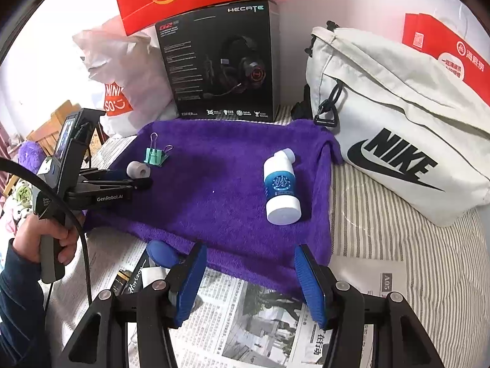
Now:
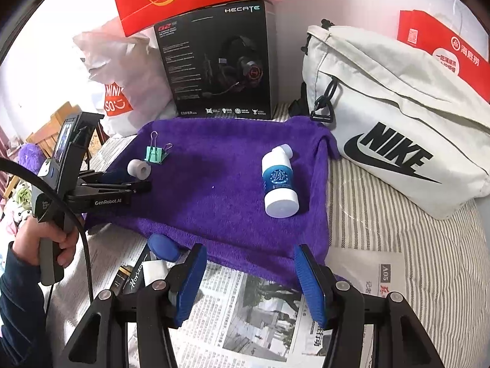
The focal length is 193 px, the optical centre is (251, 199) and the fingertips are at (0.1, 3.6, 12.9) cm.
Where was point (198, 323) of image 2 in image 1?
[198, 331]
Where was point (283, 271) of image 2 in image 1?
[284, 279]
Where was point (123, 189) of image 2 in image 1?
[124, 185]
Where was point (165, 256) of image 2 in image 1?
[163, 263]
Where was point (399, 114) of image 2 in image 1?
[404, 120]
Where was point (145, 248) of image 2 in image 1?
[144, 253]
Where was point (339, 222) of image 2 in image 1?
[341, 229]
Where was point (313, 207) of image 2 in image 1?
[316, 215]
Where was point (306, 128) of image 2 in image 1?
[309, 131]
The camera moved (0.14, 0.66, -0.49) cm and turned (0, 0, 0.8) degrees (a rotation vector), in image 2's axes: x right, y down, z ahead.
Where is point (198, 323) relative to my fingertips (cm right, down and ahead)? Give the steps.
Same point in image 1: (198, 331)
Lens distortion: too large to triangulate
Depth by eye ≈ 15.3 cm
Right of the camera ≈ -5.1 cm
Down from the camera ≈ 11.9 cm
From the fingertips = (right, down, depth) - fingertips = (-5.1, 11.9, 15.3) - (0.1, 3.6, 12.9) = (-5.2, 8.3, 2.4) cm
Between the fingers? no
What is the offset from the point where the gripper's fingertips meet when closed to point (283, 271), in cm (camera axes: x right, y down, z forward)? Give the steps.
Same point in image 1: (284, 279)
Lens distortion: small
Corrected for the turn = (284, 279) rotated by (0, 0, -0.8) degrees = (285, 279)
Shift in y = 279 - 271 = 8 px, too small to triangulate
Depth by eye ≈ 15.0 cm
Right of the camera ≈ 2.6 cm
Down from the camera ≈ 5.9 cm
From the fingertips = (right, down, depth) - fingertips = (2.6, 5.9, 15.0) - (0.1, 3.6, 12.9) = (2.5, 2.3, 2.1) cm
Between the fingers? no
